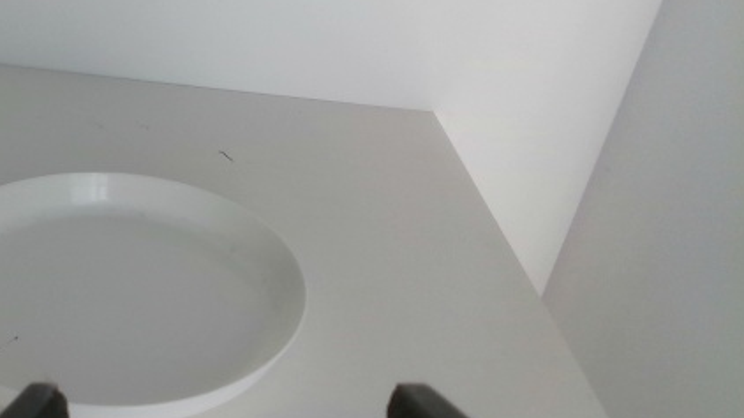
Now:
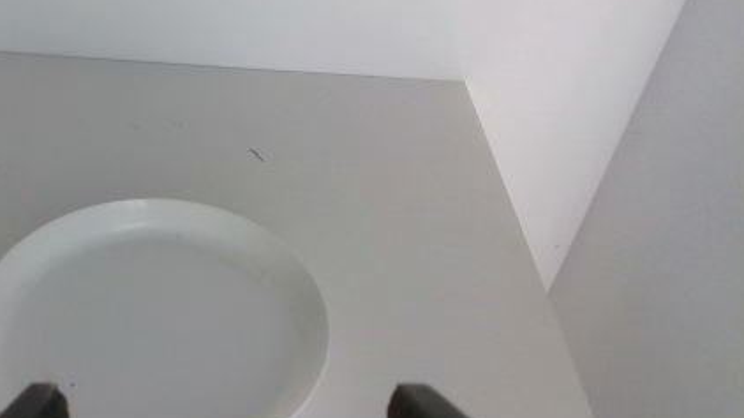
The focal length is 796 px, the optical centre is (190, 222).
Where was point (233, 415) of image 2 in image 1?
[199, 374]
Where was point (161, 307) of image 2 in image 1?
[120, 274]
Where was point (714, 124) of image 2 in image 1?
[685, 147]
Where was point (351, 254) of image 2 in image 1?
[326, 241]
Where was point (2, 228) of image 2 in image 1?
out of view
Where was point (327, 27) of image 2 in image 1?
[297, 49]
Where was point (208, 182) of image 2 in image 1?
[175, 174]
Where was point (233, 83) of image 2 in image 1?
[202, 100]
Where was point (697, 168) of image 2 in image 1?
[670, 194]
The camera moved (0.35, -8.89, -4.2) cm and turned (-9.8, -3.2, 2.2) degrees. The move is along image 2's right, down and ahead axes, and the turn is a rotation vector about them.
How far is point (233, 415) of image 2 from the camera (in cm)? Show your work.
Same point in image 1: (199, 374)
Lens distortion: small
With the camera's turn undone = (199, 374) rotated by (9.8, 3.2, -2.2) degrees = (246, 235)
Disparity in y = 235 - 415 = -180 px
Pixels from centre = 235 - 222 = 13 px
Depth = (focal length * move down - pixels from centre * move ahead) / disparity = (796 * (-8.89) - 13 * (-4.2)) / (-180) = (-7076.44 - (-54.6)) / (-180) = -7021.84 / (-180) = 39.0 cm
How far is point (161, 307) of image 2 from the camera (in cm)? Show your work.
Same point in image 1: (120, 274)
Lens distortion: small
With the camera's turn undone = (120, 274) rotated by (9.8, 3.2, -2.2) degrees = (164, 139)
Disparity in y = 139 - 307 = -168 px
Pixels from centre = 139 - 222 = -83 px
Depth = (focal length * move down - pixels from centre * move ahead) / disparity = (796 * (-8.89) - (-83) * (-4.2)) / (-168) = (-7076.44 - 348.6) / (-168) = -7425.04 / (-168) = 44.2 cm
